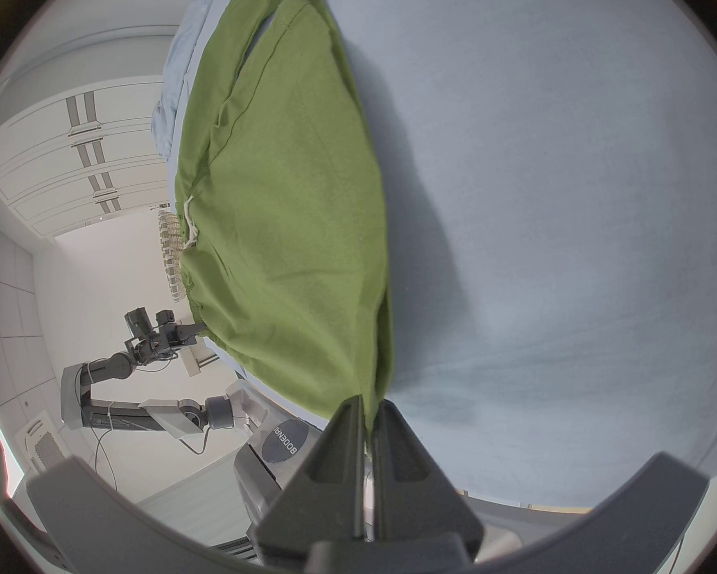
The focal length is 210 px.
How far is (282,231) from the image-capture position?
0.117 metres

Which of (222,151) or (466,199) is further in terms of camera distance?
(222,151)

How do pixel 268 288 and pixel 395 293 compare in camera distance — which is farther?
pixel 268 288

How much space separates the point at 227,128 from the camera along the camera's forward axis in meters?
0.134

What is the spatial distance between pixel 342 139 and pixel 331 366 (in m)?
0.117

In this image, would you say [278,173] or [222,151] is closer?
[278,173]

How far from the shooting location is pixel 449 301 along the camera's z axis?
0.081 meters

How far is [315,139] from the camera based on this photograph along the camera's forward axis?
0.079 metres

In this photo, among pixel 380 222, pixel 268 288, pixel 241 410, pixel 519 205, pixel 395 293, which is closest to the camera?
pixel 519 205

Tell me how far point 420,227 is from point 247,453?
36.3cm

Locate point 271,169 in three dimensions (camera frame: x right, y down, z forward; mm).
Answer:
(-48, -65, 104)

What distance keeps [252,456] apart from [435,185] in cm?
36.8

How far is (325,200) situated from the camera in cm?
8.4

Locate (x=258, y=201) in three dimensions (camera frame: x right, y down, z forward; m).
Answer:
(-0.065, -0.055, 0.124)

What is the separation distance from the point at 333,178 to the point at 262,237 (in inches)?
2.94

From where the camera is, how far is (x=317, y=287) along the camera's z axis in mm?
108

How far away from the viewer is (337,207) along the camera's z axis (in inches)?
3.22

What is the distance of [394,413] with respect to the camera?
0.071 metres

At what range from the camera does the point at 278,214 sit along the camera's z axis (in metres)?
0.113

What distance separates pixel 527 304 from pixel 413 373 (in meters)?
0.068

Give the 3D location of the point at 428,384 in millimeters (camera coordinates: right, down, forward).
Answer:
(37, 52, 104)

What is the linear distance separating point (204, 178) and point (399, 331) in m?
0.269

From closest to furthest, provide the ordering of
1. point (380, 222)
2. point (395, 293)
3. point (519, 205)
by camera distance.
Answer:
point (519, 205) < point (380, 222) < point (395, 293)
